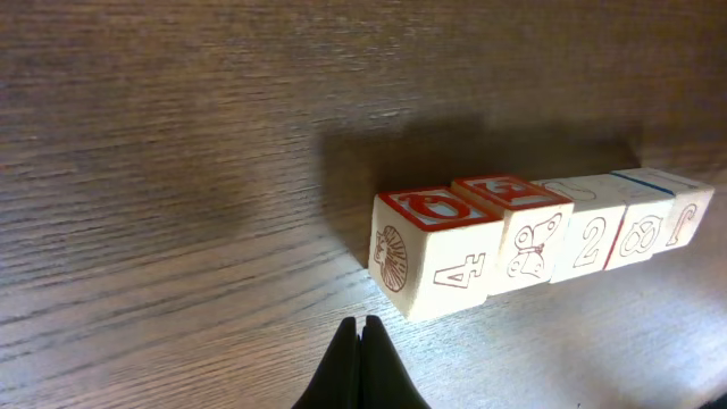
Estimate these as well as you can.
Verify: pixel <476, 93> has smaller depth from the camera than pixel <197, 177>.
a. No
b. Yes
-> a
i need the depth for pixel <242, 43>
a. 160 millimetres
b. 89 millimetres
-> b
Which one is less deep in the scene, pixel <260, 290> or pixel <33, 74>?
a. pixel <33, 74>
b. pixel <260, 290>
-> a
